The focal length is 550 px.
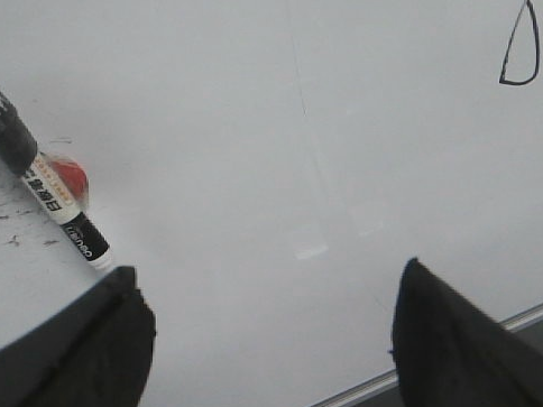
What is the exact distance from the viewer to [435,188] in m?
0.402

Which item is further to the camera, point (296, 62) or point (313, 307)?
point (313, 307)

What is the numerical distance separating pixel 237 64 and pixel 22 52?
11.5 centimetres

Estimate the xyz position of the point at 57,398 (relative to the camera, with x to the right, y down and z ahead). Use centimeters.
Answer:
(-3.0, 2.7, 7.8)

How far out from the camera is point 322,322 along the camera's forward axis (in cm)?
42.2

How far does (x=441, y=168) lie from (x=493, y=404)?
1.096 ft

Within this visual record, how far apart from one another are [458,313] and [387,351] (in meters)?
0.382

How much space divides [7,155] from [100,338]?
0.215 metres

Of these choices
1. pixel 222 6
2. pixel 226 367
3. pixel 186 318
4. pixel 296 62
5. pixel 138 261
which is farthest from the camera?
pixel 226 367

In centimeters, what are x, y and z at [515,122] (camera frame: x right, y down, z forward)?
(17.7, -5.9, 39.9)

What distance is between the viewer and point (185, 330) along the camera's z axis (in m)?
0.386

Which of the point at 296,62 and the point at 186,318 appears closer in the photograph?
the point at 296,62

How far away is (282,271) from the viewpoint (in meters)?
0.392

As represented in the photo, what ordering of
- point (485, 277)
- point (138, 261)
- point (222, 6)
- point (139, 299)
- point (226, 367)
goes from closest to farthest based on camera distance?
point (139, 299)
point (222, 6)
point (138, 261)
point (226, 367)
point (485, 277)

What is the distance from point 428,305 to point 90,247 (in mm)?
245

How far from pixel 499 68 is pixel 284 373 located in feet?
0.899

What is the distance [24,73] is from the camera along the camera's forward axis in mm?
289

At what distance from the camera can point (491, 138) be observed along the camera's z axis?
39.8cm

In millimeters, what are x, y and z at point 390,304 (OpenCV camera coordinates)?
(94, 79, 436)

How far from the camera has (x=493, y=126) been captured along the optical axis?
394 millimetres

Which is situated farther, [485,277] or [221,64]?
[485,277]

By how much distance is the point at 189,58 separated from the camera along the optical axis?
31.2 centimetres

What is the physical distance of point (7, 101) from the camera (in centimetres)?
27.4
